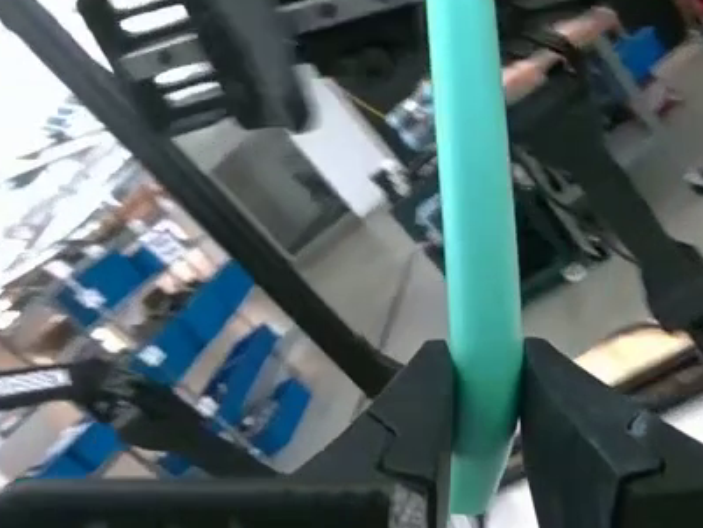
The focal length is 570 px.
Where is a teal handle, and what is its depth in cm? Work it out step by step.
Location: (470, 128)
Edges: (444, 230), (514, 226)
Apparent span = √((514 − 444)² + (230 − 226)²) = 70 px
Actual span ≈ 1.1 cm
Distance from the camera = focal length × actual span / apparent span = 570 × 1.1 / 70 = 9.0 cm
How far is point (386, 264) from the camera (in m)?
5.067
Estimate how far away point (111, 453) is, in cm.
286.3
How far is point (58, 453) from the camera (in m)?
2.759
